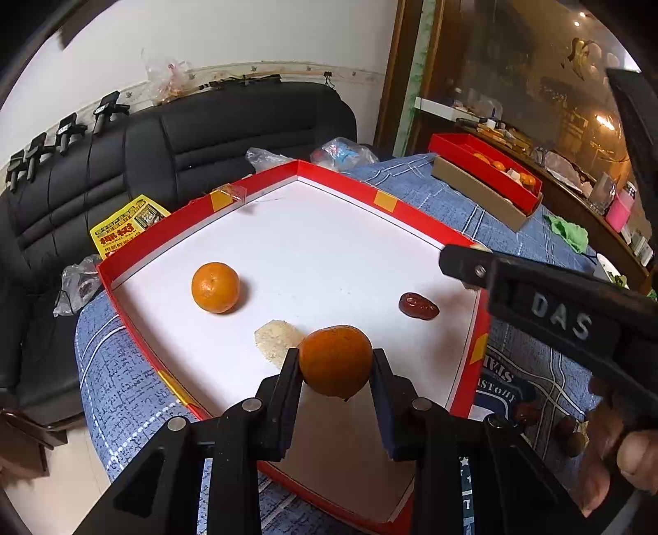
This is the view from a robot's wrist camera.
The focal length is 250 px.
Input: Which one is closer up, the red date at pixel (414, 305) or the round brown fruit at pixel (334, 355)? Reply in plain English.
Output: The round brown fruit is closer to the camera.
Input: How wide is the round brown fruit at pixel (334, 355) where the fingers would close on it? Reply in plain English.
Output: Just about 0.031 m.
